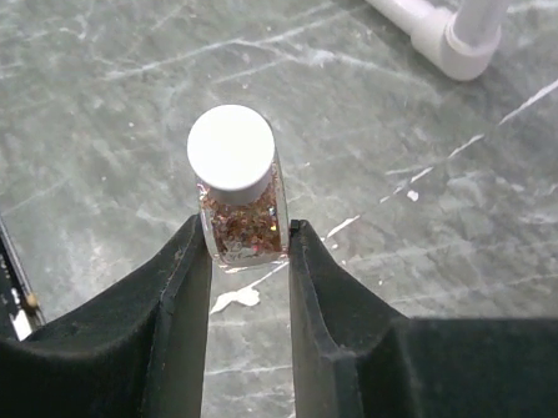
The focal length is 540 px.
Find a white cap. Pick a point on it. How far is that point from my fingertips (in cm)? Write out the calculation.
Where the fingertips would meet: pixel (249, 226), depth ≈ 14.9 cm
White cap: pixel (229, 139), depth ≈ 9.6 cm
Forward = object depth − fingertip depth = 9.6 − 14.9 = -5.3 cm
Right of the fingertips ≈ -0.2 cm
Down from the fingertips ≈ -2.2 cm
Distance = √(forward² + right² + down²) = √((-5.3)² + (-0.2)² + (-2.2)²) = 5.7 cm
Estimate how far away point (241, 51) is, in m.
0.409
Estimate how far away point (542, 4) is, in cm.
38.2
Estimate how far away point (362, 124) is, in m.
0.376
